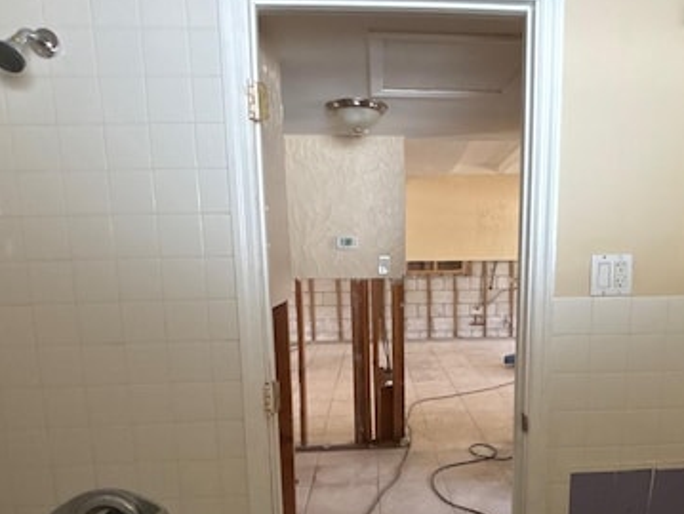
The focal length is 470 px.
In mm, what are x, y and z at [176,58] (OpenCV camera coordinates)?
(-389, -474, 1313)

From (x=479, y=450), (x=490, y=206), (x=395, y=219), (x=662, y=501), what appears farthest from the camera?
(x=490, y=206)

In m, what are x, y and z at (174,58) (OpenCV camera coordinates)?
(-0.39, -0.47, 1.31)

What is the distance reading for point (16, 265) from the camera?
134cm

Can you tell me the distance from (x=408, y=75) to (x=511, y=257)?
514cm

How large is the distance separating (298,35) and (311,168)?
0.80m

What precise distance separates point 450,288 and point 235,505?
7.03 metres

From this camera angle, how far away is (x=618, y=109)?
1.22 meters

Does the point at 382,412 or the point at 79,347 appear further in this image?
the point at 382,412

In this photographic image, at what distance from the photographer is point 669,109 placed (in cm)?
121

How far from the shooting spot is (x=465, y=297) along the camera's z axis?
26.0 ft

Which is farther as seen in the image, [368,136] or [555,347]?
[368,136]

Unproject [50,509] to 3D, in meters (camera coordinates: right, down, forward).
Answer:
(-0.80, 0.71, 1.34)

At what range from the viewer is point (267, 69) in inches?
72.4

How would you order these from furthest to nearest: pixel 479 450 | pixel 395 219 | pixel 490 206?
pixel 490 206, pixel 479 450, pixel 395 219

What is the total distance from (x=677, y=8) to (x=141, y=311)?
1621 mm

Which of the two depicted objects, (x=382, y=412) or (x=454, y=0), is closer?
(x=454, y=0)

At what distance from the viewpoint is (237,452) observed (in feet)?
4.28

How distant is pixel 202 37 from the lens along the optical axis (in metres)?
1.31

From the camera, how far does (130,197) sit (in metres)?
1.32

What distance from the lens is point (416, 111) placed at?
279 centimetres

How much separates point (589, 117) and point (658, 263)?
45cm

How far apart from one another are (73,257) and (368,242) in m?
1.51
